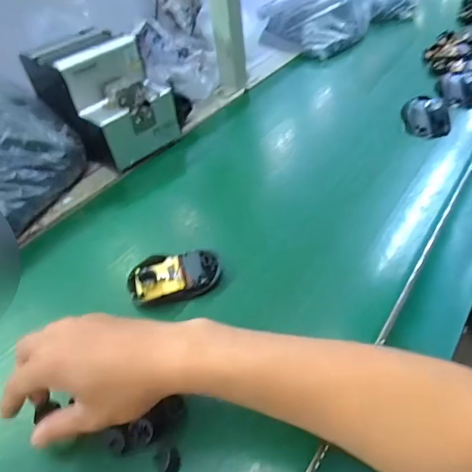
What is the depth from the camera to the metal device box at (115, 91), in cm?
60.6
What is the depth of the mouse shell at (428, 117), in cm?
59.3
